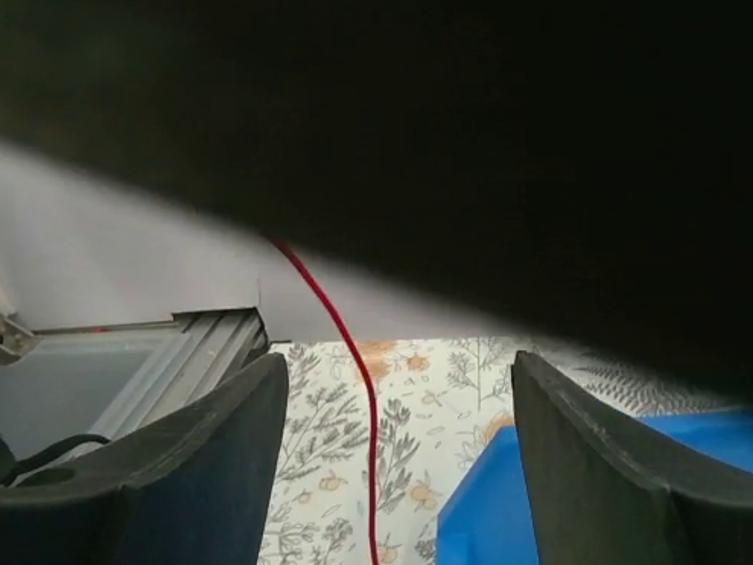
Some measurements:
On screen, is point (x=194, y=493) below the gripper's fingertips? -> Yes.
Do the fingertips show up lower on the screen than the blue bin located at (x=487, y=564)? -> No.
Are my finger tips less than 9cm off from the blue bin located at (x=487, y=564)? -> No.
